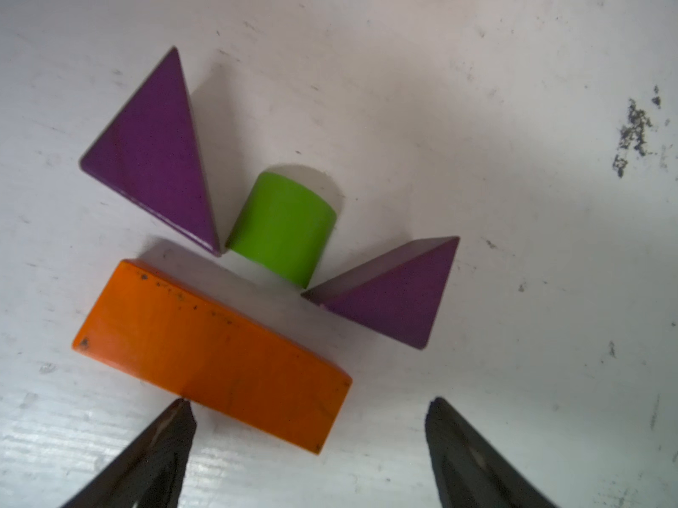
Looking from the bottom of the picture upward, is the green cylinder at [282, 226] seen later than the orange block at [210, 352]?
Yes
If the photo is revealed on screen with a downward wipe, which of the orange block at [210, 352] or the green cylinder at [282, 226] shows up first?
The green cylinder
